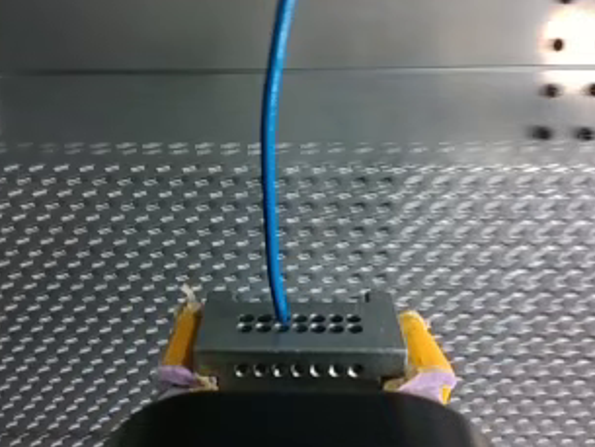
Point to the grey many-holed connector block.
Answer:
[301,332]

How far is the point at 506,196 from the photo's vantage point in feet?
1.45

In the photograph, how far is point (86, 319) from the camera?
49.6cm

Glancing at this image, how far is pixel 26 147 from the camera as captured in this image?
45.1 cm

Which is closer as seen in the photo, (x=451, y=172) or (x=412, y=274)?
(x=451, y=172)

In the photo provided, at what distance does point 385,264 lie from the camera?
46.5cm

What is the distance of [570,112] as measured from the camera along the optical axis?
1.374 feet

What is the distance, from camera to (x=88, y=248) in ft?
1.56

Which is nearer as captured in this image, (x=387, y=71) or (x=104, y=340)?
(x=387, y=71)

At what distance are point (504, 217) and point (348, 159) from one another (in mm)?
128

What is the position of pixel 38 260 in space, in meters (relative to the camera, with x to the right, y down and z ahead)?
(-0.213, 0.030, 0.481)

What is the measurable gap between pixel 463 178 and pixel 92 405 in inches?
14.77

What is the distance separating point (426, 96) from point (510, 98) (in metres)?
0.06

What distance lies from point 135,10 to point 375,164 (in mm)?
202

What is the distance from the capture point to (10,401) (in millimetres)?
528

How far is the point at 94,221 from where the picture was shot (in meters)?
0.47

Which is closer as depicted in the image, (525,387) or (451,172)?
(451,172)

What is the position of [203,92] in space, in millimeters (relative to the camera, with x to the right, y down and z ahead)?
(-68, -95, 430)
